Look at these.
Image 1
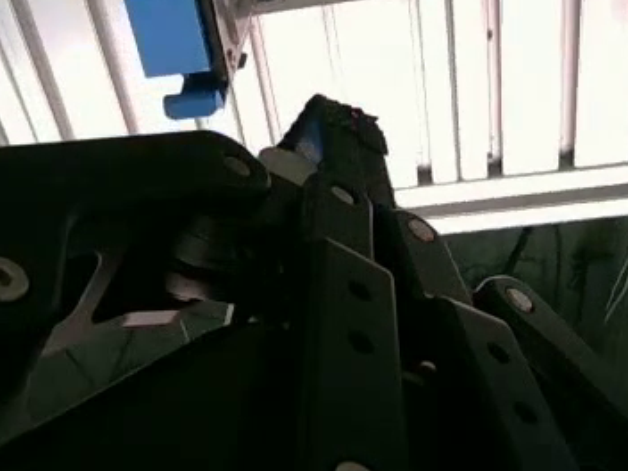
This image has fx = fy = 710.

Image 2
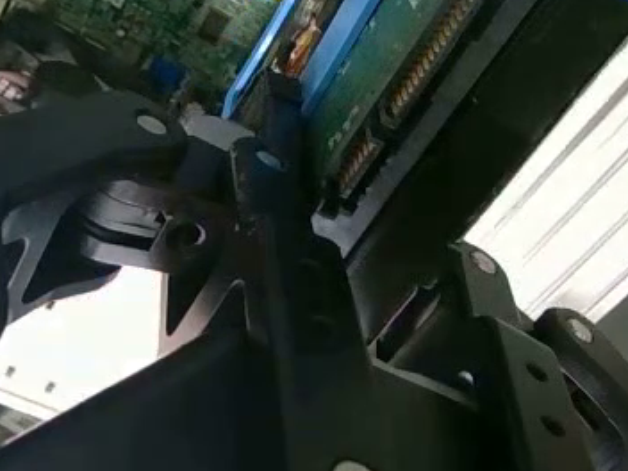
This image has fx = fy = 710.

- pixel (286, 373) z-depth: 74 mm
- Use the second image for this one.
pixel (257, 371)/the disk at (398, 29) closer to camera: pixel (257, 371)
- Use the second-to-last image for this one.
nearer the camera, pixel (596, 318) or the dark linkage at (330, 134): the dark linkage at (330, 134)
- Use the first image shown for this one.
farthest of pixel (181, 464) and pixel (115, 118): pixel (115, 118)
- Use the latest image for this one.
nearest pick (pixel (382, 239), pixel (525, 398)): pixel (525, 398)
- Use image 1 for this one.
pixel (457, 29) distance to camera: 360 mm
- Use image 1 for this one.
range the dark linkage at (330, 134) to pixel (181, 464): 93 mm
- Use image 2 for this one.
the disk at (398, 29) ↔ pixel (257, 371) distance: 75 mm
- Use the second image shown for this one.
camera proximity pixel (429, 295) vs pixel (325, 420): pixel (325, 420)
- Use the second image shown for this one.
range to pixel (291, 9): 188 mm
